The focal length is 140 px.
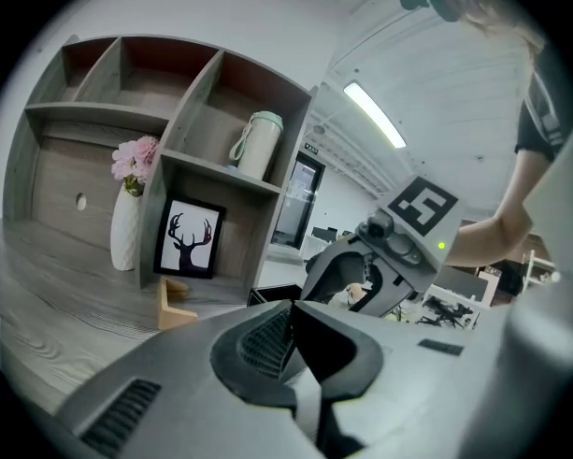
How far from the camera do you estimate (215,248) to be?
1.180ft

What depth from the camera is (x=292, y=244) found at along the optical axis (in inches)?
137.00

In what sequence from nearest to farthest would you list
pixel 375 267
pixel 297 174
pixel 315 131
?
pixel 375 267, pixel 315 131, pixel 297 174

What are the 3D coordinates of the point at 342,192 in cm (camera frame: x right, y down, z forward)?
(155.3, -104.5, 369.5)

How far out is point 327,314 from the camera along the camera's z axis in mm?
79

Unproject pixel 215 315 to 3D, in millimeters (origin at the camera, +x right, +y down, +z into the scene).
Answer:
(-139, 167, 233)

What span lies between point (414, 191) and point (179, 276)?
48.5 cm

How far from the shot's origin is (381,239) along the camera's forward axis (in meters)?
0.130

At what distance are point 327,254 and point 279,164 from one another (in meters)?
0.270

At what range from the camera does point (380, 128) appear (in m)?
1.370

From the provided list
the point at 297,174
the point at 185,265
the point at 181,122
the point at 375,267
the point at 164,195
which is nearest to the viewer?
the point at 375,267

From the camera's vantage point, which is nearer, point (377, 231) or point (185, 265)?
point (377, 231)

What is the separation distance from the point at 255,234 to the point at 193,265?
0.621ft

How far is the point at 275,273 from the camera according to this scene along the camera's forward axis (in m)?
2.558

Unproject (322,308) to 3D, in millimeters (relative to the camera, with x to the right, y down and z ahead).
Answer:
(25, 56, 91)

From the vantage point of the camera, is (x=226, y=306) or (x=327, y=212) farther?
(x=327, y=212)

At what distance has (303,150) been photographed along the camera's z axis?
2924 mm

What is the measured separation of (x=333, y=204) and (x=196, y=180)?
3.678m

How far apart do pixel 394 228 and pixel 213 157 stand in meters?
0.415

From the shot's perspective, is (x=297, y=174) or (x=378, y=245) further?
(x=297, y=174)

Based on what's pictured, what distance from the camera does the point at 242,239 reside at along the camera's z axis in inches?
16.11

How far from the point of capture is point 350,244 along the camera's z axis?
0.521 feet

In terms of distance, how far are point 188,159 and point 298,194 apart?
3.230m
